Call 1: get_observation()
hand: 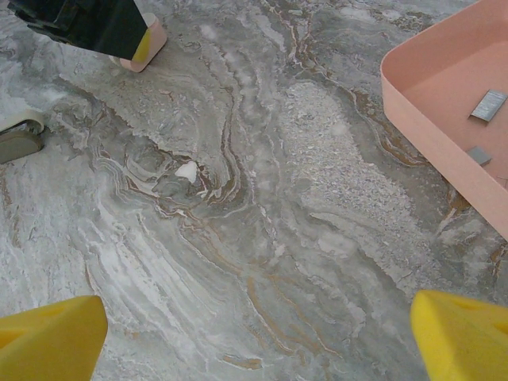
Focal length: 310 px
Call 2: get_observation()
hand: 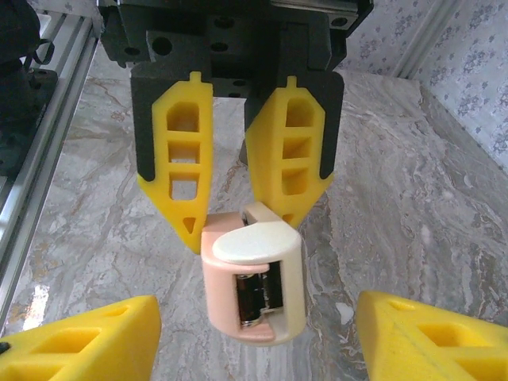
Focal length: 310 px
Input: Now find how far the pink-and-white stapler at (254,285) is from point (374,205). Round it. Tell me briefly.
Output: ~37 cm
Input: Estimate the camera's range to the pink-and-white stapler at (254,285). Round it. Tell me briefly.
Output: I'd say 8 cm.
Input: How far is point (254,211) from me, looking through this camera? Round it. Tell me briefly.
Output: It's about 12 cm away.
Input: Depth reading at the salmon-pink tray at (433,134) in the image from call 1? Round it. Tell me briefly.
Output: I'd say 18 cm.
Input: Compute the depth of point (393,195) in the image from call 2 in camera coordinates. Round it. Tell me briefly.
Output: Roughly 44 cm from the viewpoint.
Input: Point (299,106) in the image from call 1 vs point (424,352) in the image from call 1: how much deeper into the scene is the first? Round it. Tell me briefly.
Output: Around 17 cm, I think.
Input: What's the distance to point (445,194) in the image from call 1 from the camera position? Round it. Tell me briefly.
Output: Somewhere near 20 cm.
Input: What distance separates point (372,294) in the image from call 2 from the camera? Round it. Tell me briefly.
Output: About 9 cm.
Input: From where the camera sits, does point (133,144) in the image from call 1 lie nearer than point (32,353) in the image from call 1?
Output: no
